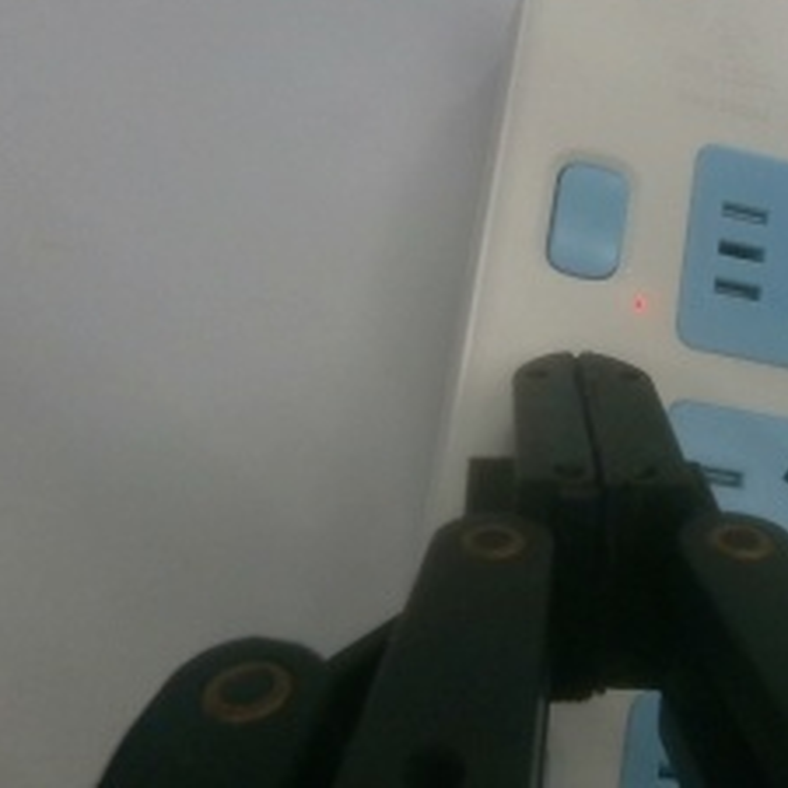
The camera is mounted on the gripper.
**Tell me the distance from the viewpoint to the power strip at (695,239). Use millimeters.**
121 mm.

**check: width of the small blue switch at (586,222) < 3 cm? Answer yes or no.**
Yes.

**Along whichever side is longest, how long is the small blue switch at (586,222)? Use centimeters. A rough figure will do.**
2 cm.

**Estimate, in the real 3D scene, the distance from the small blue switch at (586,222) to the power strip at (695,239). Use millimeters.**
18 mm.

